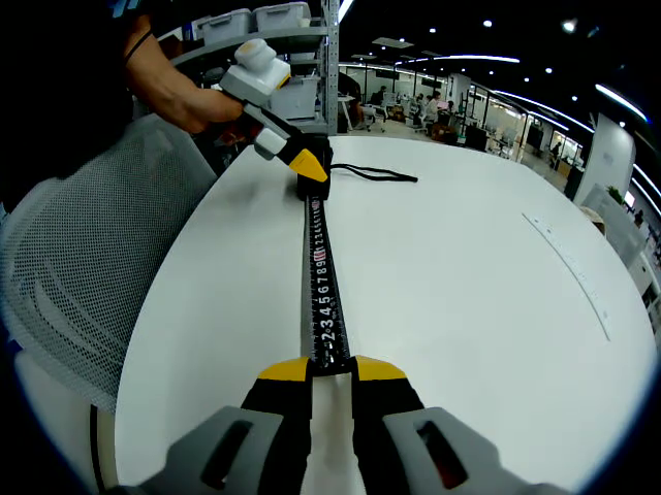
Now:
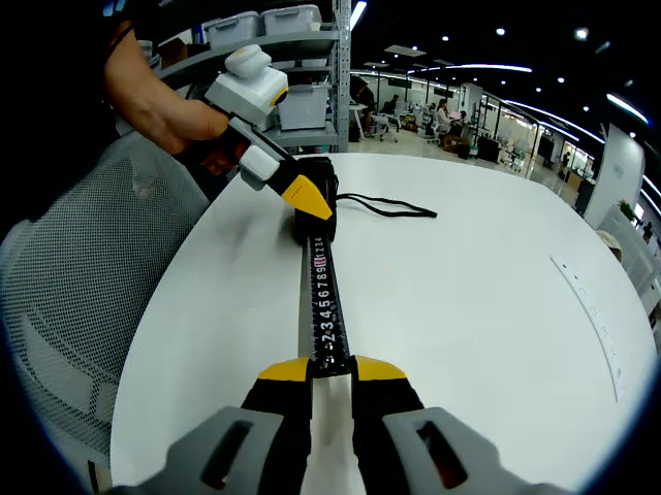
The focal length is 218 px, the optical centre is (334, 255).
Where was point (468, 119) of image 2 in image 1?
[455, 108]
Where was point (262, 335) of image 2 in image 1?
[277, 258]
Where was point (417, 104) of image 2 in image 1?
[405, 95]
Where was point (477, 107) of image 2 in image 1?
[465, 97]
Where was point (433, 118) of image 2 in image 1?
[420, 108]
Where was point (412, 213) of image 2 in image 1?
[395, 178]
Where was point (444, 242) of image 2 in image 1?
[422, 198]
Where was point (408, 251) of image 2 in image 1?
[391, 202]
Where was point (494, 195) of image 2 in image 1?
[471, 168]
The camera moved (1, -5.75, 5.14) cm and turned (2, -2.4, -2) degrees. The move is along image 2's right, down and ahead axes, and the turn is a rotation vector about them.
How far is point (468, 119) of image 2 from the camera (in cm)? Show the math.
Same point in image 1: (455, 108)
Lens distortion: too large to triangulate
Estimated depth ≈ 396.5 cm
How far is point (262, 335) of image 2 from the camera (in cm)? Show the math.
Same point in image 1: (277, 258)
Lens distortion: too large to triangulate
Estimated depth ≈ 16.4 cm
